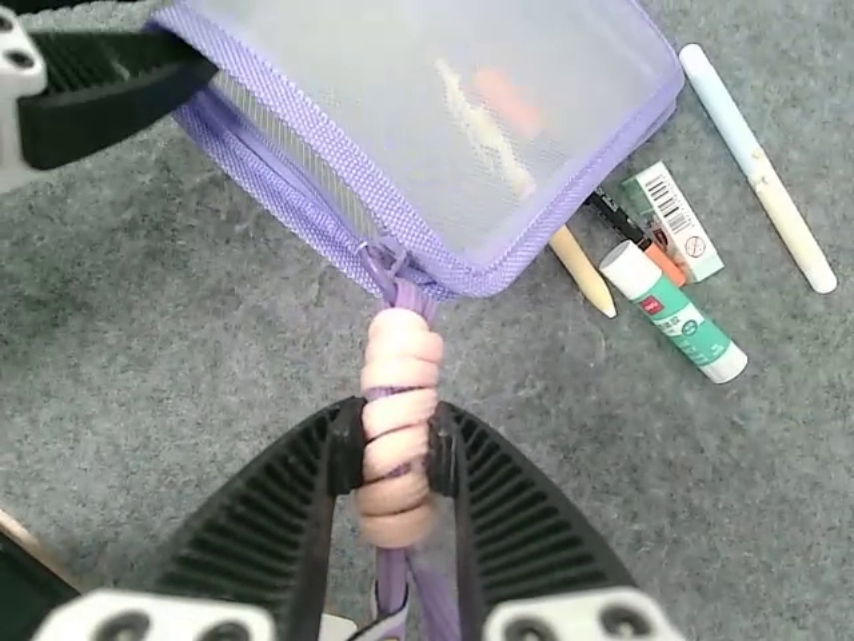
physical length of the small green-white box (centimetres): 5.9
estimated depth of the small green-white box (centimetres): 28.4
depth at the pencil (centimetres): 28.3
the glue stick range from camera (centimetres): 27.9
